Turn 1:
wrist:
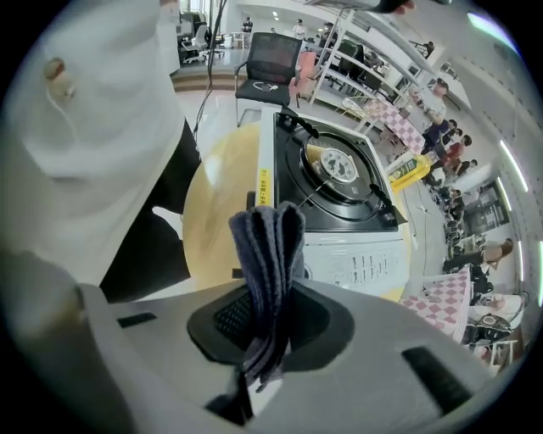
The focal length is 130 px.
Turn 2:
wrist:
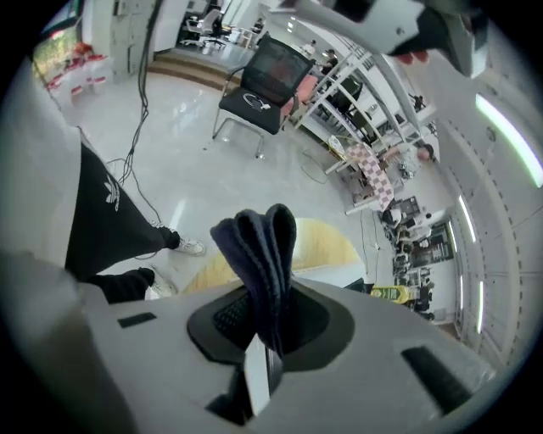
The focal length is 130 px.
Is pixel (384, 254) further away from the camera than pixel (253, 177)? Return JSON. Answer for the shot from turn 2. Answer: {"value": true}
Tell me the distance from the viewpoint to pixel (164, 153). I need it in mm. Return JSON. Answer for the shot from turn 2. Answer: {"value_mm": 795}
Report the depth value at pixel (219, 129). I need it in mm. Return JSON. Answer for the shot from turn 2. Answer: {"value_mm": 1134}
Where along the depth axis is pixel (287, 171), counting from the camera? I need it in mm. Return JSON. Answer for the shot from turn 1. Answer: {"value_mm": 158}
